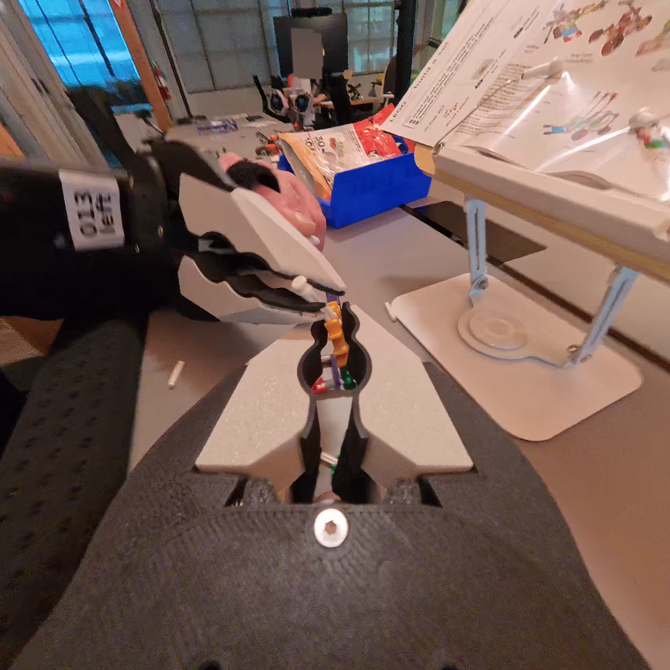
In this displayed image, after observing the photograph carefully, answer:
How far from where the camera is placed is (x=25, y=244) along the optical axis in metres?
0.139

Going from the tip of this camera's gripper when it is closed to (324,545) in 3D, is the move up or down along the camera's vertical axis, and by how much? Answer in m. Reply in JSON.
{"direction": "down", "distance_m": 0.051}

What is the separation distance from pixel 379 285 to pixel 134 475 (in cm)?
38.6

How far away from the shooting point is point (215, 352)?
337mm

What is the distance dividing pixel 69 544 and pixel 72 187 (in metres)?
0.227

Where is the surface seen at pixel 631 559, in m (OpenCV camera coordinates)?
(0.192, 0.146, 0.183)

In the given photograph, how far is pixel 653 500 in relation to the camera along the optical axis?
20.4cm

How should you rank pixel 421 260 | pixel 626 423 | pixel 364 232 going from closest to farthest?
pixel 626 423, pixel 421 260, pixel 364 232

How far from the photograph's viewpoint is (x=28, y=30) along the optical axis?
3.672m

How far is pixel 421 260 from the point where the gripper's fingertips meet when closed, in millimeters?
353

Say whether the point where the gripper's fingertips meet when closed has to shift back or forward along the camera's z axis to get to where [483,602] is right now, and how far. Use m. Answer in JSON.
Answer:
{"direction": "back", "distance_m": 0.111}

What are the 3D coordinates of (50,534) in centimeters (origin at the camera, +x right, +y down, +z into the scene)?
(-19.6, 13.8, 19.4)

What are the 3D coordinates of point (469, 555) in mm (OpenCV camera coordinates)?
(22, 36, 46)

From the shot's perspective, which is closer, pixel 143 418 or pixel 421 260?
pixel 143 418

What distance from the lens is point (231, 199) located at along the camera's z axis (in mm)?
119

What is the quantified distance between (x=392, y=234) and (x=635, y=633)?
0.518 metres

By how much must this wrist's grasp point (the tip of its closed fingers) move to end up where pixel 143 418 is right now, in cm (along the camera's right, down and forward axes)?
(-19.0, 9.8, 12.6)

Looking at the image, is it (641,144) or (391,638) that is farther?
(641,144)

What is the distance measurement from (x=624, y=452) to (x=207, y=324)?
445 millimetres

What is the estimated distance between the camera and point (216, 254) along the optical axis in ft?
0.505

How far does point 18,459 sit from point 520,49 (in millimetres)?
544

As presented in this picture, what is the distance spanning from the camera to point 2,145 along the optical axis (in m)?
0.535

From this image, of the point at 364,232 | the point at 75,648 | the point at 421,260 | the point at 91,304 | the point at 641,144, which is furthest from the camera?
the point at 364,232

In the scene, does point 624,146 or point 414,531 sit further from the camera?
point 624,146

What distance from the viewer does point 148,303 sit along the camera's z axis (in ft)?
1.320

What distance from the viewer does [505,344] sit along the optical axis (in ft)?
0.997

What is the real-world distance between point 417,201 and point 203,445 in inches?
27.21
